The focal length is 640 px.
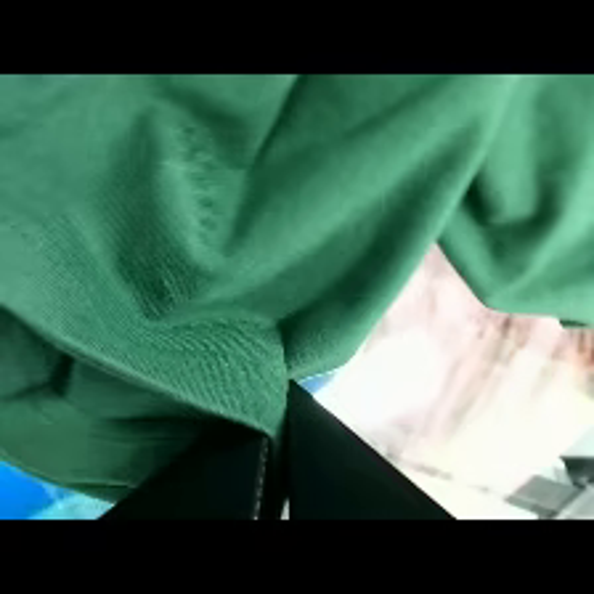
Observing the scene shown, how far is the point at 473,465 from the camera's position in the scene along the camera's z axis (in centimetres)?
29.2

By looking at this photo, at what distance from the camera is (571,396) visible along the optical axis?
30.8cm

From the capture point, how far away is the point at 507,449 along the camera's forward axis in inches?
11.85
